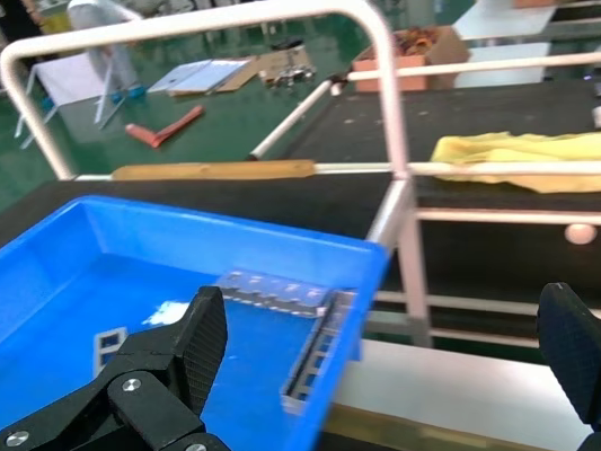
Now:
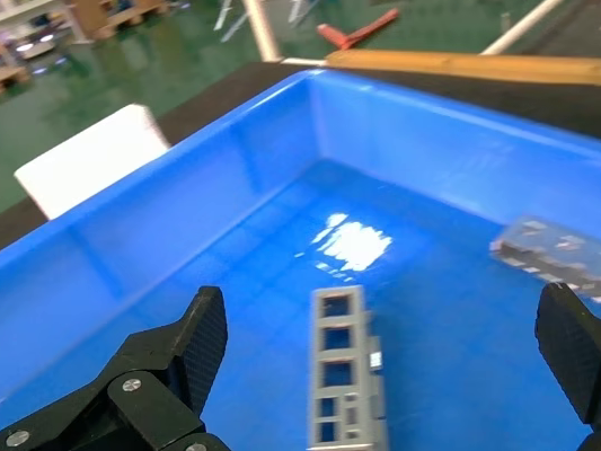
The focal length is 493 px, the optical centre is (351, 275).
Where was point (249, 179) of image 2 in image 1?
[45, 276]
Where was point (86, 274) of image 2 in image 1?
out of view
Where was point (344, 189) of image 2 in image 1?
[119, 273]
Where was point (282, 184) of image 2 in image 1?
[72, 276]
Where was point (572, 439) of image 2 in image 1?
[254, 384]
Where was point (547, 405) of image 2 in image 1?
[243, 371]
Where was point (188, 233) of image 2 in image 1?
[0, 321]
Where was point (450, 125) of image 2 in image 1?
[176, 222]
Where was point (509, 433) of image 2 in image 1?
[220, 390]
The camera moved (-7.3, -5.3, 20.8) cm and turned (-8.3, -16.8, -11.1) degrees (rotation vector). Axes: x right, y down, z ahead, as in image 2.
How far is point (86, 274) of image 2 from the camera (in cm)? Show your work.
Same point in image 1: out of view, so can't triangulate
Depth by eye ≈ 28.9 cm
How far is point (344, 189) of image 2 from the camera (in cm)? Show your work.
Same point in image 1: (119, 273)
Lens distortion: small
Without the rotation = (119, 273) rotated by (8.3, 16.8, 11.1) degrees = (286, 176)
Disparity in x = 286 − 344 = -58 px
Pixels from centre = 286 − 351 = -65 px
Depth = (focal length × move right − pixels from centre × move ahead) / disparity = (493 × (-7.3) − (-65) × 20.8) / (-58) = (-3598.9 − (-1352)) / (-58) = -2246.9 / (-58) = 38.7 cm
